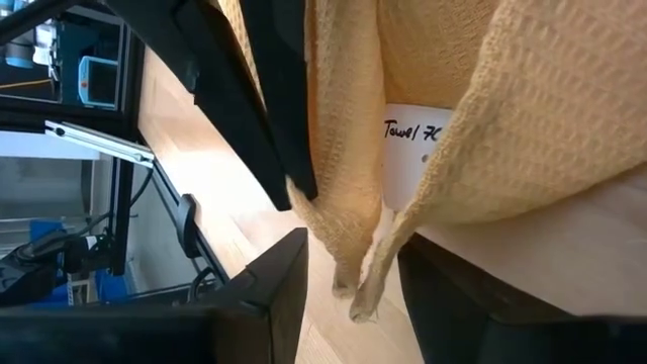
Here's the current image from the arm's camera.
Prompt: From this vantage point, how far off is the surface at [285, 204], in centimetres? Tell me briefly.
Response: The camera sees the surface at [285, 204] at a depth of 8.9 centimetres.

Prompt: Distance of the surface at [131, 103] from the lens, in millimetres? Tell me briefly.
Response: The camera is separated from the surface at [131, 103] by 483 millimetres.

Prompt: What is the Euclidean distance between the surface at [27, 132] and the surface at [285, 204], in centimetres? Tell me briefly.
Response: Measured in 3D, the distance from the surface at [27, 132] to the surface at [285, 204] is 51.1 centimetres.

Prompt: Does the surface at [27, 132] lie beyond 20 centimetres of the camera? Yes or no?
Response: Yes.

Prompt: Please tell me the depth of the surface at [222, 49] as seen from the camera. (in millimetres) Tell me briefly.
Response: The surface at [222, 49] appears at a camera distance of 72 millimetres.

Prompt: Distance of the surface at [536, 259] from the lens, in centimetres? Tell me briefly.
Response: The z-distance from the camera to the surface at [536, 259] is 9.5 centimetres.

